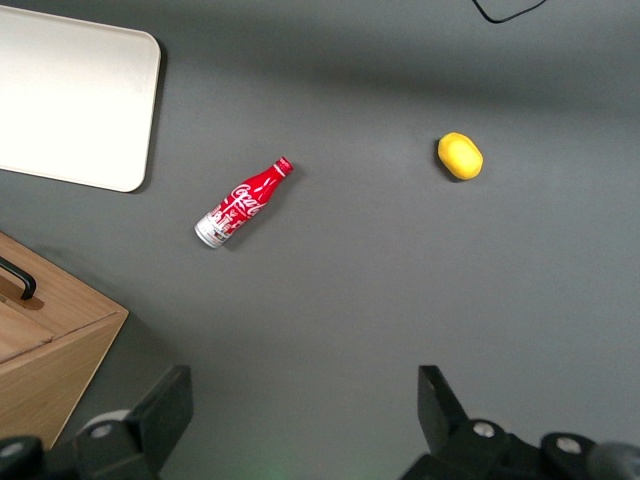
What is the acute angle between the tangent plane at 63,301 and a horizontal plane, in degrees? about 89°
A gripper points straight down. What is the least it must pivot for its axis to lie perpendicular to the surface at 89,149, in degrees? about 0°
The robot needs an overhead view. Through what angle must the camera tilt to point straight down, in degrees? about 5°
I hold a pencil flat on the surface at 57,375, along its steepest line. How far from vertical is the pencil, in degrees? about 1°
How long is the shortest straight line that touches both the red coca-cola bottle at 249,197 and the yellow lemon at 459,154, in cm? about 23.8 centimetres
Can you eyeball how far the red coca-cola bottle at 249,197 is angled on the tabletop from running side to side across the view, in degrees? about 42°
